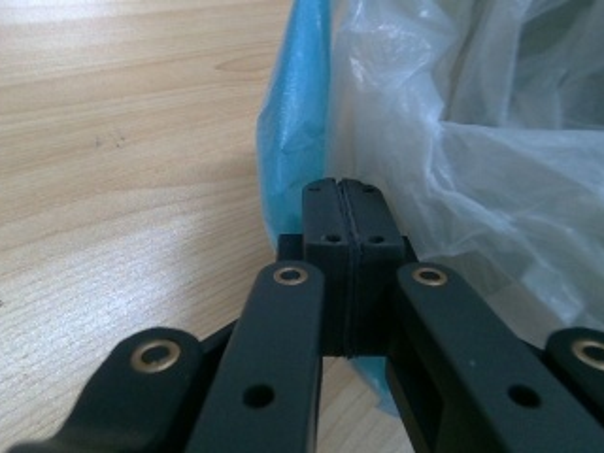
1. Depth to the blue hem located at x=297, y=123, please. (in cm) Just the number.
13.3
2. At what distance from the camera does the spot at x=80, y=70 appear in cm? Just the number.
20.5
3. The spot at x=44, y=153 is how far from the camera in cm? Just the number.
18.0
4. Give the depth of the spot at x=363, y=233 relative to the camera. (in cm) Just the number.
9.2
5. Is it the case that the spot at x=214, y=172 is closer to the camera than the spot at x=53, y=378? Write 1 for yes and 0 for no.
0
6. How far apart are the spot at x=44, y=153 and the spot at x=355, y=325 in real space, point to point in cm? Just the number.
16.2
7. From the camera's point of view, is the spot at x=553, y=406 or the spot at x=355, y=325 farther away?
spot at x=355, y=325
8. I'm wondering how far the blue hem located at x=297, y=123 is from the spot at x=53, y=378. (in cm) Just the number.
12.4
